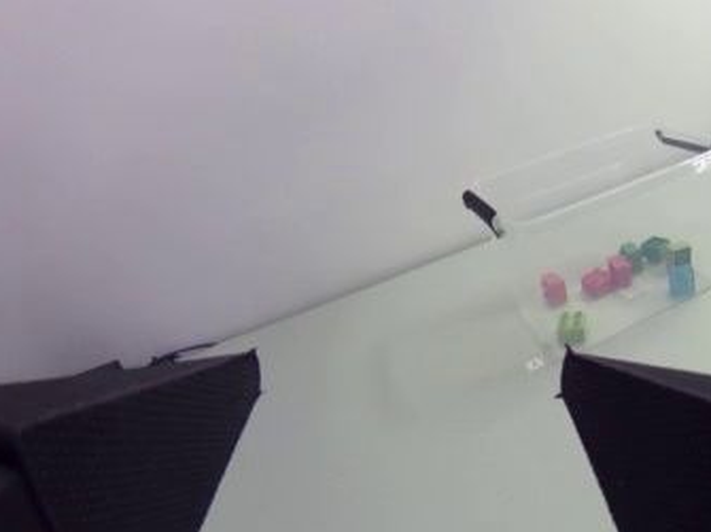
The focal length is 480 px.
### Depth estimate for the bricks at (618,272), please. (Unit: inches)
17.4 inches.

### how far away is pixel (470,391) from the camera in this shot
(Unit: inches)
19.9 inches.

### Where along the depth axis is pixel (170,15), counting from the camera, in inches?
26.6 inches.

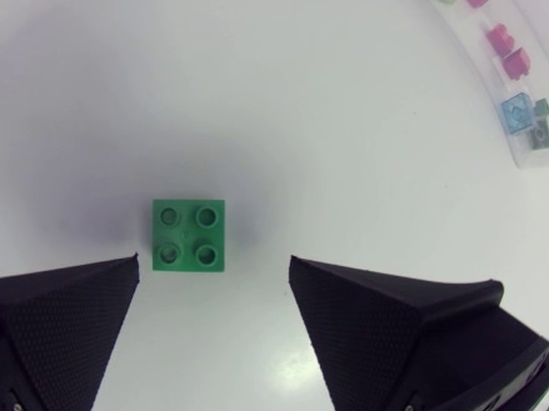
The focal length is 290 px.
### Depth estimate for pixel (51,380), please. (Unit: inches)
1.6 inches.

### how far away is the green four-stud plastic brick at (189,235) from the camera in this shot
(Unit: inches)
4.6 inches.

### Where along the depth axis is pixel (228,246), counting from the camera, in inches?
5.4 inches.

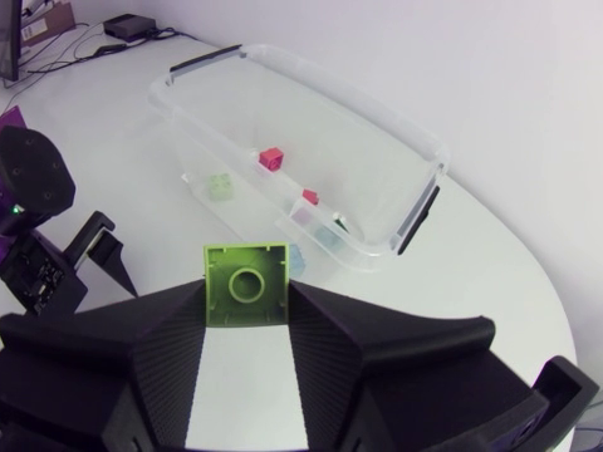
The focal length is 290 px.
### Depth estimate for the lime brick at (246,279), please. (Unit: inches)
3.9 inches.

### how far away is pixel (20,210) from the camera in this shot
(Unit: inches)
4.5 inches.

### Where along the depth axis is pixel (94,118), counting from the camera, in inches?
17.5 inches.

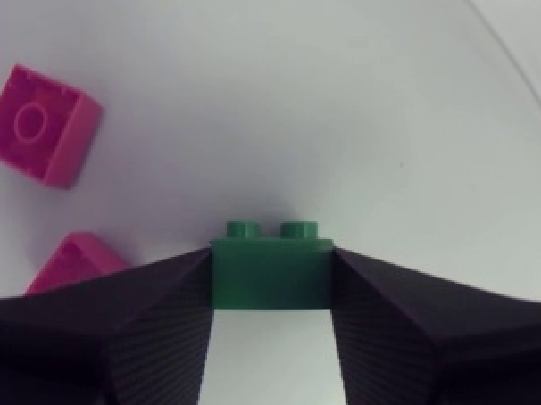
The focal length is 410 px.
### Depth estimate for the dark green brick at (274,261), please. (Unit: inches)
3.9 inches.

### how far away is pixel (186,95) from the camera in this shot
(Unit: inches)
5.4 inches.

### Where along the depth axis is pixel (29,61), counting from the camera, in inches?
5.3 inches.

